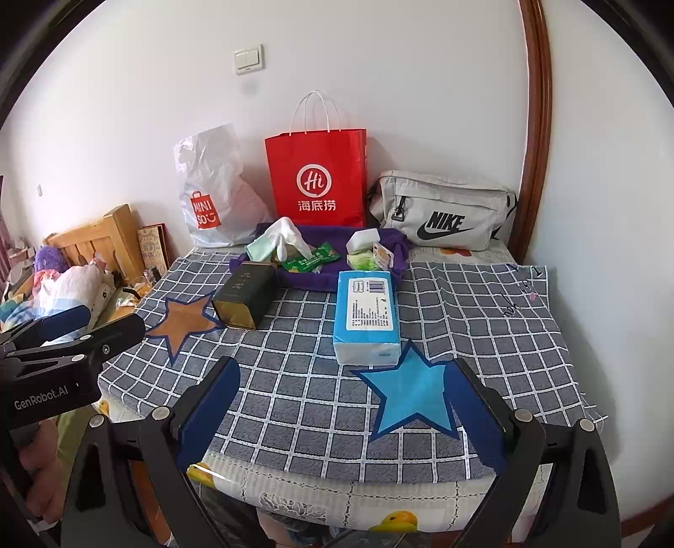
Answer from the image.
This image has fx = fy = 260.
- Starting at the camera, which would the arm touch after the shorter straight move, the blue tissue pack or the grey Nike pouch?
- the blue tissue pack
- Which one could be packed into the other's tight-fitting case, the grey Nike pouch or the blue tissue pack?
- the blue tissue pack
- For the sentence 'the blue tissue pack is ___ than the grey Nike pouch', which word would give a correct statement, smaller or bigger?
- smaller
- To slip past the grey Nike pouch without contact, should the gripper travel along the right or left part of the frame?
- left
